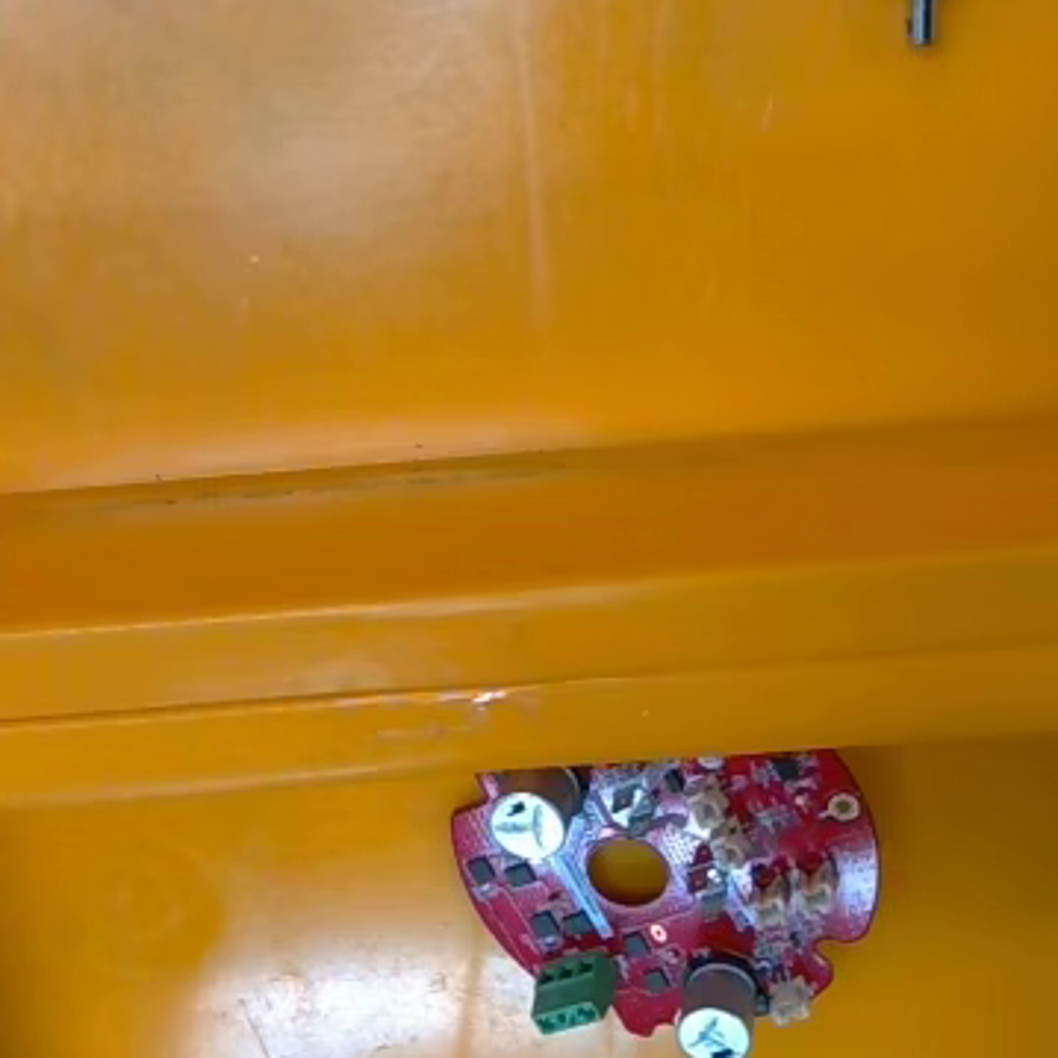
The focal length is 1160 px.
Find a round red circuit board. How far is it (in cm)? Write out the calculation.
Location: (764, 870)
Edge pixels: (479, 912), (876, 877)
Size in pixels = √((876 - 479)² + (912 - 877)²) = 399 px
True size ≈ 8.8 cm
Distance from the camera = focal length × true size / size in pixels = 1160 × 8.8 / 399 = 25.6 cm
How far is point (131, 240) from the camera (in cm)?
21.4
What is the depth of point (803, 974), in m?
0.255
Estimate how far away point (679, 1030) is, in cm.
24.5
